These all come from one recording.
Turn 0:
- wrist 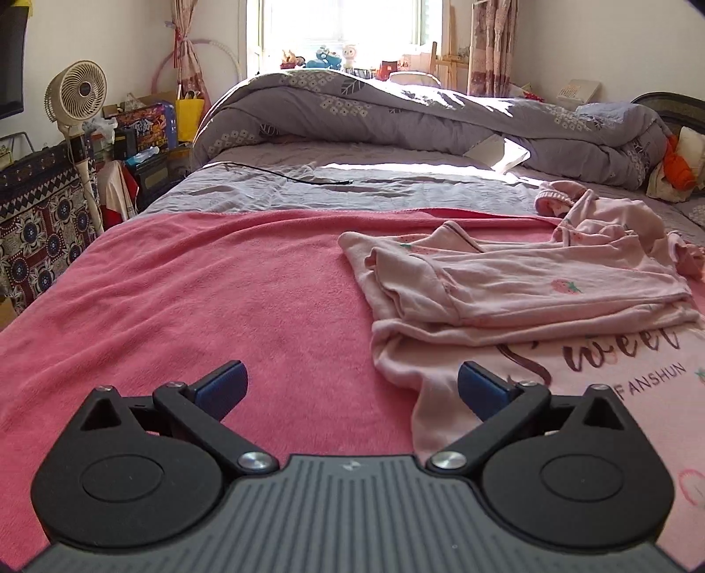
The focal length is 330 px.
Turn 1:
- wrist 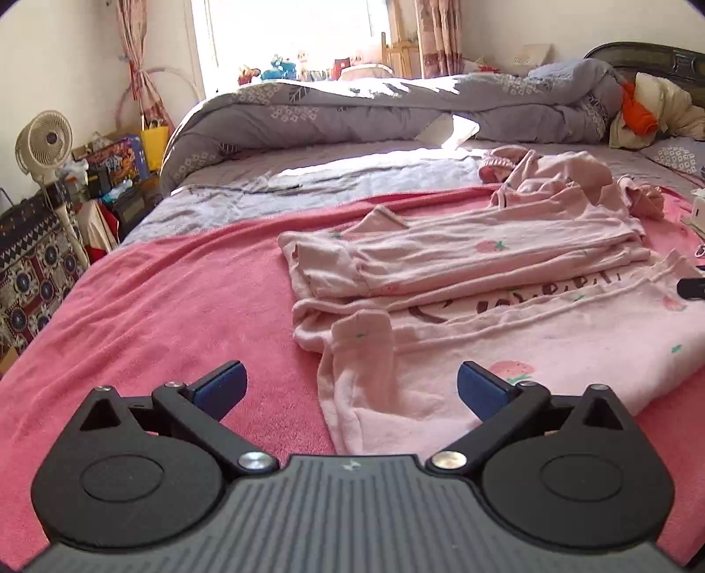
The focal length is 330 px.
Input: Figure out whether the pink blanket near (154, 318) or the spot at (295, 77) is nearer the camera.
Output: the pink blanket near (154, 318)
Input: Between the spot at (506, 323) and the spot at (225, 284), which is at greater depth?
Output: the spot at (225, 284)
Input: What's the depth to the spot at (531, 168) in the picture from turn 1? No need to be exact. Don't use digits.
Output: forty-six centimetres
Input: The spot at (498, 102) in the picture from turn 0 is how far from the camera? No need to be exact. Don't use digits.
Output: ninety centimetres
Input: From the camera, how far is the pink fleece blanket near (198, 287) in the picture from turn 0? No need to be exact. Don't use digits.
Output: twenty-five centimetres
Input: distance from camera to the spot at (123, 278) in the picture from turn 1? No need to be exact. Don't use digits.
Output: thirty-three centimetres
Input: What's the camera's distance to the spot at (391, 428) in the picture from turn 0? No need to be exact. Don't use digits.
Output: fifteen centimetres
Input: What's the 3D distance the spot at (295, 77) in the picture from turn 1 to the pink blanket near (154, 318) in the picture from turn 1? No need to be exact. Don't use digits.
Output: two hundred ninety-nine centimetres
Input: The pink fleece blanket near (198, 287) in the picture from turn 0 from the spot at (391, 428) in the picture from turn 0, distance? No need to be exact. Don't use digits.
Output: nineteen centimetres
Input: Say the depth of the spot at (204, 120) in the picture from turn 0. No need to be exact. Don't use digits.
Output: eighty-seven centimetres
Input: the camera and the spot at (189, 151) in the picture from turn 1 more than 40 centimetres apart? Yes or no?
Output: yes
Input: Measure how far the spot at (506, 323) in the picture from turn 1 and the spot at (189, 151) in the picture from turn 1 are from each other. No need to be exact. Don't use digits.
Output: ninety-eight centimetres
